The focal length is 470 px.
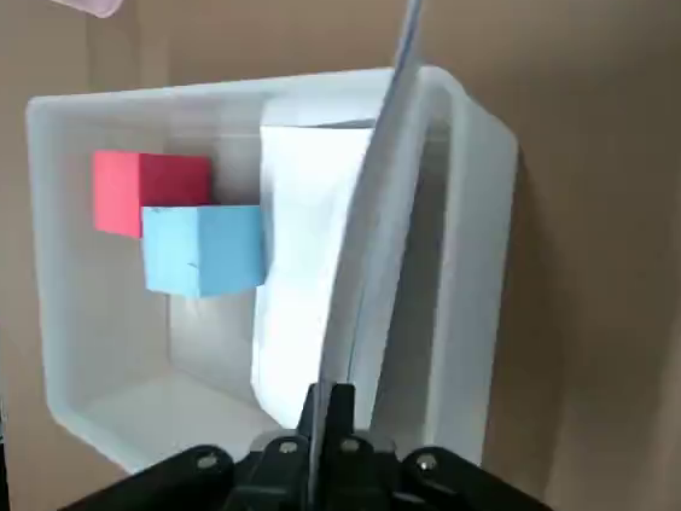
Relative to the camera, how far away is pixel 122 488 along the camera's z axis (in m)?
0.095

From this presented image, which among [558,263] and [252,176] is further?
[252,176]

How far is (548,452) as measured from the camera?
24.7 centimetres

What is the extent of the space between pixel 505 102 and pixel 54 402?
38.7 centimetres

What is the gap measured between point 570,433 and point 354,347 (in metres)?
0.167

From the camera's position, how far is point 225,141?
0.365 meters

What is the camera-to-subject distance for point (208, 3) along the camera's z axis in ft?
1.178

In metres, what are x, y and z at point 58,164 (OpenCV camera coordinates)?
(-0.206, -0.066, 0.348)

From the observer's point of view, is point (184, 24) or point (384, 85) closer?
point (384, 85)

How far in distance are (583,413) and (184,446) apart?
259mm

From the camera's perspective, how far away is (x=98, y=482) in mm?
567

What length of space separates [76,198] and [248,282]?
149 millimetres

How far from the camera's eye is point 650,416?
8.52 inches

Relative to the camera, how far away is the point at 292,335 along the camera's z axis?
0.346 m

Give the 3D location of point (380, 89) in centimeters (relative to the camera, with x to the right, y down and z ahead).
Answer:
(1.5, -6.2, 17.6)

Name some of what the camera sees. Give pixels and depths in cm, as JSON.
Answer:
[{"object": "red block", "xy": [147, 190], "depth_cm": 33.6}, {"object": "blue block", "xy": [205, 250], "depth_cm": 30.5}]

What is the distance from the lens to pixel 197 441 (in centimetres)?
33.8

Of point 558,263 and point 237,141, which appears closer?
point 558,263
